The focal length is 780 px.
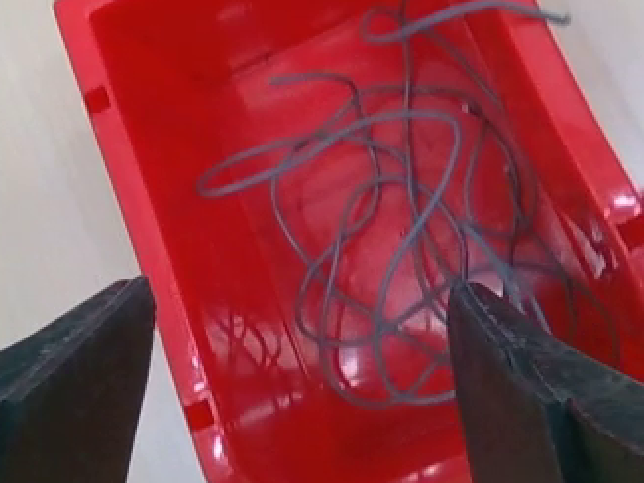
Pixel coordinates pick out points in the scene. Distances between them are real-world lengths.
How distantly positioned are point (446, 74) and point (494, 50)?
5.0 cm

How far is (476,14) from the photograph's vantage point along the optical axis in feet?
0.702

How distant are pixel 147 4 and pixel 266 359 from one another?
0.109 meters

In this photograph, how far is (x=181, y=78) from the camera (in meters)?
0.261

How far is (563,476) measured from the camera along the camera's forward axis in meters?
0.081

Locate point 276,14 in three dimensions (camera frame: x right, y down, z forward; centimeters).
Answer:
(-1.5, -7.3, 24.8)

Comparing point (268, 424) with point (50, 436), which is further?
point (268, 424)

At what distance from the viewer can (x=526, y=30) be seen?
0.184 meters

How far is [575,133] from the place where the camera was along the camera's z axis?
17.8 centimetres

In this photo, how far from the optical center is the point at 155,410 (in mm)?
280

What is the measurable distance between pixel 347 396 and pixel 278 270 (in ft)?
0.159

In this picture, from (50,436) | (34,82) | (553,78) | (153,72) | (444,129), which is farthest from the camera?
(34,82)

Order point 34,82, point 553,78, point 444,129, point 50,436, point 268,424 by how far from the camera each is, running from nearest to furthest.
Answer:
point 50,436 → point 553,78 → point 268,424 → point 444,129 → point 34,82

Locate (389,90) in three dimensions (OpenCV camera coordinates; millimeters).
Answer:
(23, -53, 268)

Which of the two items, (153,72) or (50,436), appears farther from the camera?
(153,72)

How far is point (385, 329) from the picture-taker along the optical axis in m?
0.258

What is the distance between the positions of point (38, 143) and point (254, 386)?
0.491ft

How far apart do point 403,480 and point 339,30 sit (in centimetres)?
15.3

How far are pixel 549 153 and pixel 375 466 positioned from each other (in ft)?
0.346

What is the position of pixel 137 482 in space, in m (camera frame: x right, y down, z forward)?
(-0.065, 0.085, 0.279)

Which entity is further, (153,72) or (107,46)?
(153,72)

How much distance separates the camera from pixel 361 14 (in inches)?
10.64

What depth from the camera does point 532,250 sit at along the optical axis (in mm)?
250
